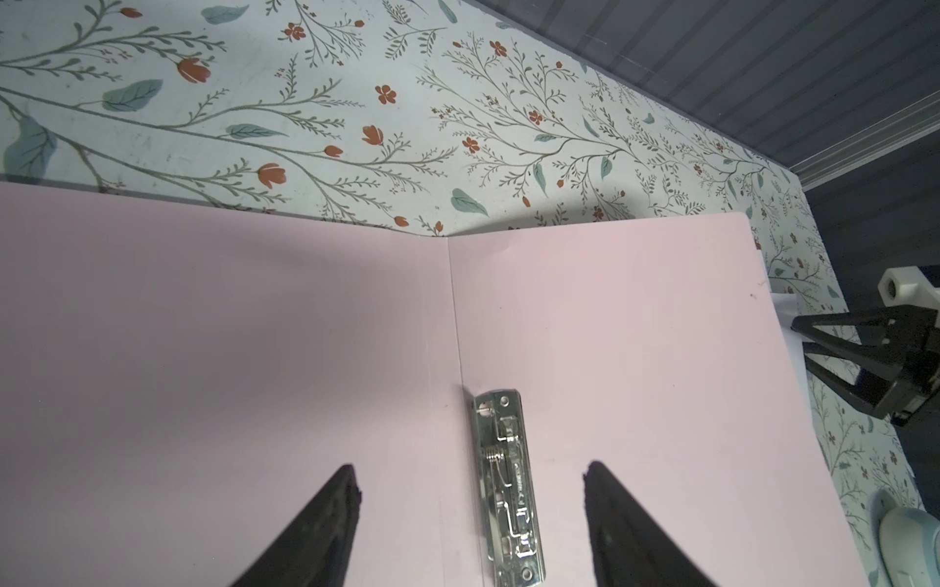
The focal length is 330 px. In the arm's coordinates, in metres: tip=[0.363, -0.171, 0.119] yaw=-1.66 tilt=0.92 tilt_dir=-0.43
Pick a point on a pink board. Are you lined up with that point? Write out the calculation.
Pink board: pixel (226, 353)
Where the gripper would land if it went straight down: (390, 462)
Error right in the picture ≈ -0.085 m
Error up in the picture ≈ 0.049 m
Picture right, in the arm's axes = (cos(yaw), sin(yaw)) = (cos(-1.66), sin(-1.66)) = (-0.089, -0.996)
Picture up, in the arm's axes = (-sin(yaw), cos(yaw)) = (0.996, -0.089)
Move = error right × picture right + error up × picture up = -0.085 × (-0.089, -0.996) + 0.049 × (0.996, -0.089) = (0.056, 0.080) m
New position = tip + move = (0.363, -0.171) + (0.056, 0.080) = (0.419, -0.091) m
Distance to move = √(0.056² + 0.080²) = 0.098 m
Lined up (within 0.02 m)? 0.098 ≥ 0.02, so no
